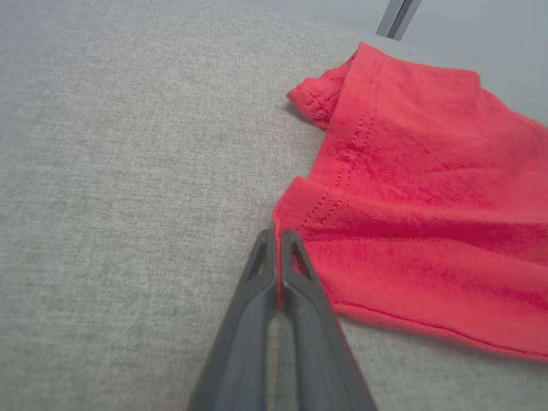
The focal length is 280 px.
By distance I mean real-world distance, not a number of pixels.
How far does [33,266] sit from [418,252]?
0.133 metres

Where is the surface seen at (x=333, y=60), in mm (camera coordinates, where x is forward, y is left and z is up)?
(215, -45, 110)

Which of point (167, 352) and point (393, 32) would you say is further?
point (393, 32)

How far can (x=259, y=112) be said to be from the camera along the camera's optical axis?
0.150 m

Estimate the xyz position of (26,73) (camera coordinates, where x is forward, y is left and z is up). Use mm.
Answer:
(134, 118, 63)

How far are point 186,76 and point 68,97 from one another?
0.057 metres

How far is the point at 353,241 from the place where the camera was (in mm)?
108

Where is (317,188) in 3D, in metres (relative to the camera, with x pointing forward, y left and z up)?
(0.111, -0.017, 0.007)

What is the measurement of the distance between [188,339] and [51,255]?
5.0 cm

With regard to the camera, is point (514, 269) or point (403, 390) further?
point (514, 269)

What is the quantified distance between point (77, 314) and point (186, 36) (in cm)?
18.0

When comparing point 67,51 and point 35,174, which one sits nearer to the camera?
point 35,174

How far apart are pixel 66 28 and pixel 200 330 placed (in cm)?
19.4

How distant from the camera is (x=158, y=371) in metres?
0.076

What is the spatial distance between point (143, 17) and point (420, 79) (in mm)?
189

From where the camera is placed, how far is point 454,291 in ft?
0.342

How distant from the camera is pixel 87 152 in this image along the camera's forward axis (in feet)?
0.367

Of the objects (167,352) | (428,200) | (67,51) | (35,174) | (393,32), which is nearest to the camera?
(167,352)

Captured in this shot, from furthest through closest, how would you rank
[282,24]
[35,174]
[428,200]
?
[282,24] → [428,200] → [35,174]

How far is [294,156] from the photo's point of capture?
13.5 centimetres

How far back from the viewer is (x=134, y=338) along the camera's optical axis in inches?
3.10

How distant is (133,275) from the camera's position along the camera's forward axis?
8.8 centimetres

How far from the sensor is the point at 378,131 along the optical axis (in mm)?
135
